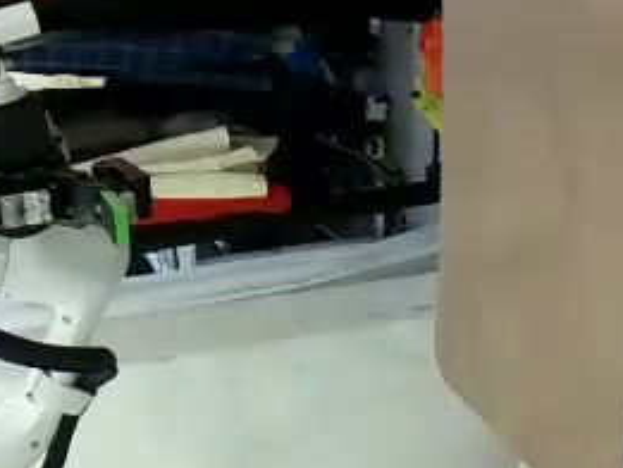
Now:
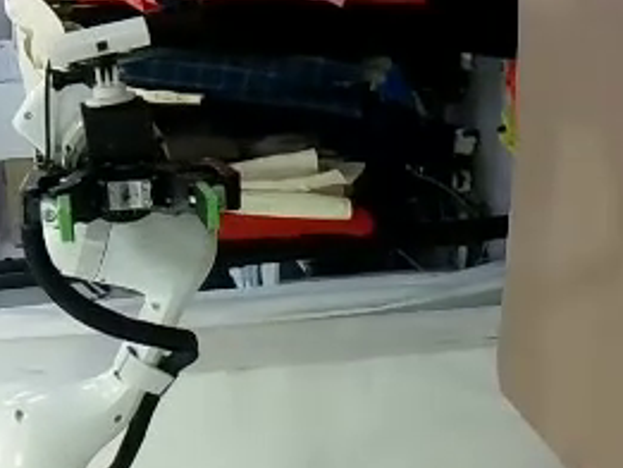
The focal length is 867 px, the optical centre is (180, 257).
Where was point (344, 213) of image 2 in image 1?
[260, 190]
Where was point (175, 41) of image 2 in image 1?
[72, 23]
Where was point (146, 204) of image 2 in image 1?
[45, 218]
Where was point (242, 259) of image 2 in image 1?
[157, 243]
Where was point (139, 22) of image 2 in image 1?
[26, 9]
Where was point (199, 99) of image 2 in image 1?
[102, 81]
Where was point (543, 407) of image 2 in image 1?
[490, 394]
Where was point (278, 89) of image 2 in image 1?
[183, 66]
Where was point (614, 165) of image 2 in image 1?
[559, 138]
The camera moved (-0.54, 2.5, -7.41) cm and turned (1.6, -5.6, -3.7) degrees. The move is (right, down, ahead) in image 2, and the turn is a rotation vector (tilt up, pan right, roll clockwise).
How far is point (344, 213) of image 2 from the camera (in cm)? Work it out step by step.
Same point in image 1: (260, 190)
Lens distortion: small
Without the rotation = (260, 190) rotated by (-1.6, 5.6, 3.7) degrees = (350, 222)
Disparity in y = 222 − 213 = 9 px, too small to triangulate
Depth by eye ≈ 200.5 cm
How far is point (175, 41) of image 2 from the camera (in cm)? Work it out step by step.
Same point in image 1: (72, 23)
Lens distortion: too large to triangulate
Depth by eye ≈ 180.7 cm
